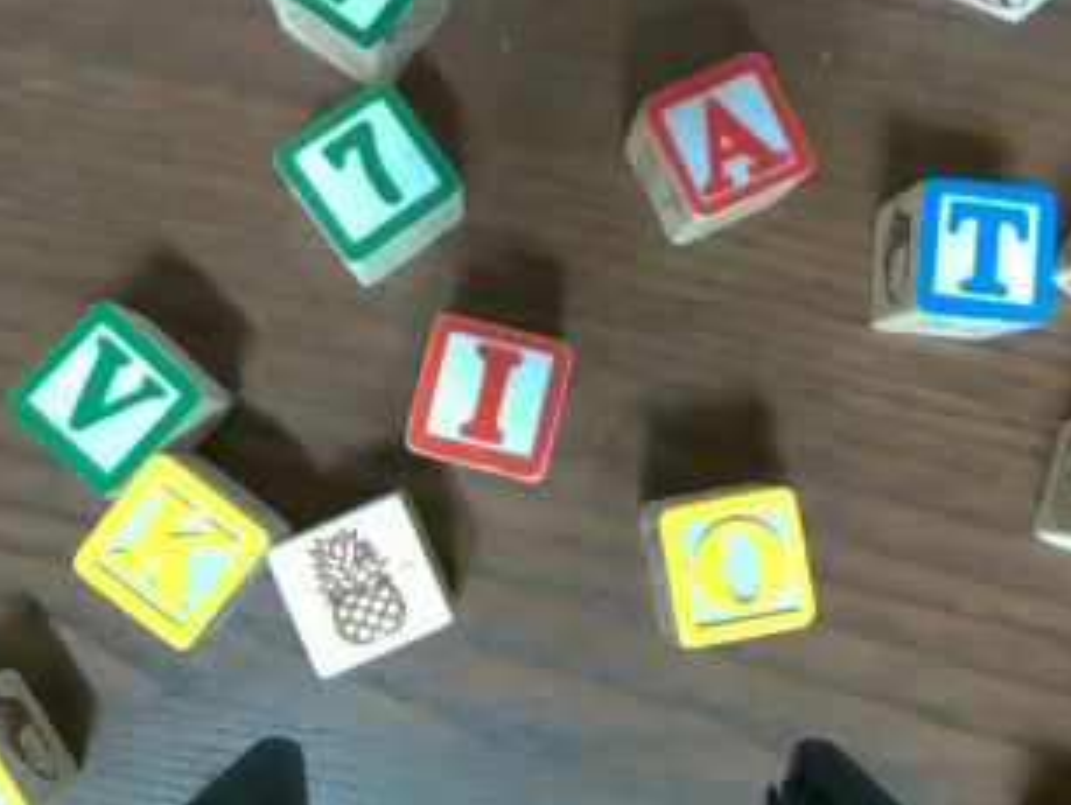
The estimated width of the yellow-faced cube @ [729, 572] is 3.3 centimeters.
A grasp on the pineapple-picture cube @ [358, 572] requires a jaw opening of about 3.2 centimeters.
